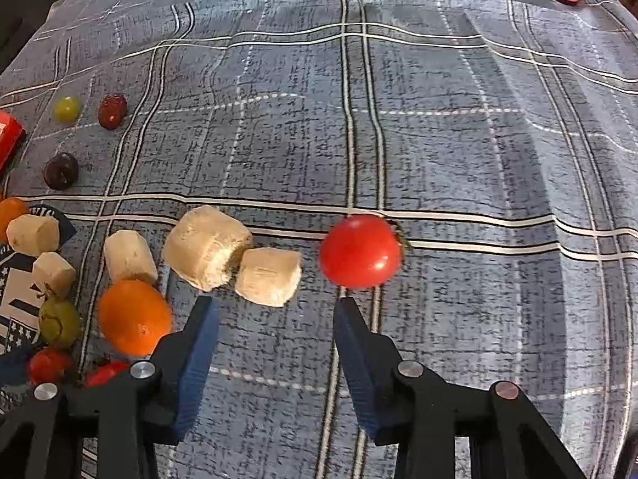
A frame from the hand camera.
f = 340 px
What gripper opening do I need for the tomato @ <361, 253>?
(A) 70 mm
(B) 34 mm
B

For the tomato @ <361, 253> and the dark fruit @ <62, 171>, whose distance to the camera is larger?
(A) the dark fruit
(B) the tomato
A

